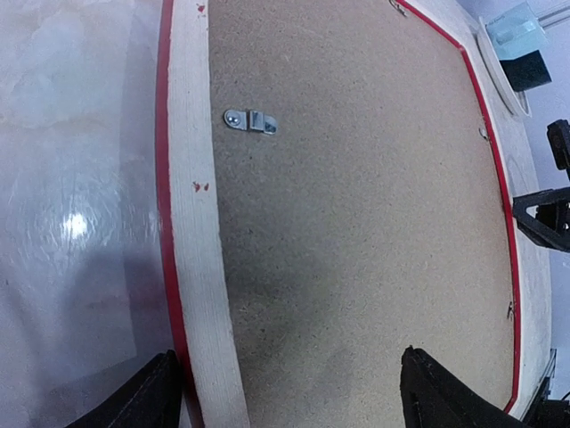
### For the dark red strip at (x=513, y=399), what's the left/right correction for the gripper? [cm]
The TCP must translate sideways to align with the dark red strip at (x=513, y=399), by 27.1 centimetres right.

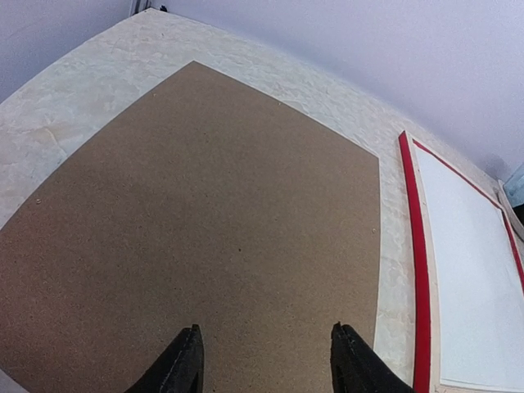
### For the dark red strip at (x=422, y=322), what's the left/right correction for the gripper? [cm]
The TCP must translate sideways to align with the dark red strip at (x=422, y=322), by 15.7 centimetres right.

